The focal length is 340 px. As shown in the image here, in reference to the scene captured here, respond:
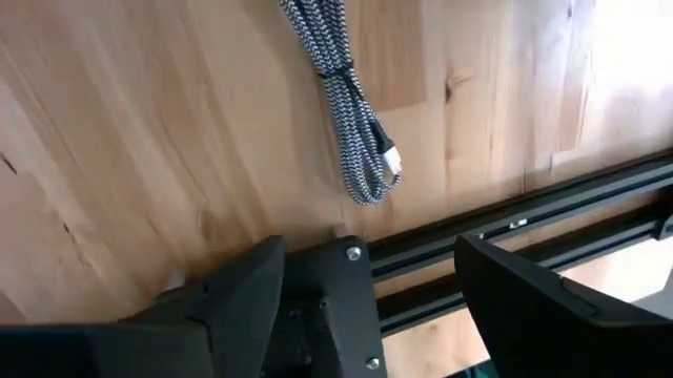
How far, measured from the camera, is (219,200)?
7.80 inches

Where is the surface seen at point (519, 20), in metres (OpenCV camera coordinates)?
(0.104, -0.100, 0.200)

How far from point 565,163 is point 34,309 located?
36.5 centimetres

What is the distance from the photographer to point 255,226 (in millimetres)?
212

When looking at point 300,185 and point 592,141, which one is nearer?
point 300,185

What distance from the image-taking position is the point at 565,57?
8.59 inches

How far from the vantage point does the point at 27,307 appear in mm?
191

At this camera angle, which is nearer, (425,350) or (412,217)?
(412,217)

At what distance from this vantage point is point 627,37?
22.4cm

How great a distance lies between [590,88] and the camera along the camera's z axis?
0.235 metres

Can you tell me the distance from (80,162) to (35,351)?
0.170 m

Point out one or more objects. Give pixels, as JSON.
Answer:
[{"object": "black-and-white braided USB cable", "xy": [342, 116]}]

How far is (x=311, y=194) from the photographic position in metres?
0.214

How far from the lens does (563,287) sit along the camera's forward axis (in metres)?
0.070

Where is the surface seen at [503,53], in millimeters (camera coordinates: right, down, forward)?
(97, -83, 206)

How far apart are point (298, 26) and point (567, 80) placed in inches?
7.26

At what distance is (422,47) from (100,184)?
190mm

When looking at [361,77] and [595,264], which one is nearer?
[361,77]
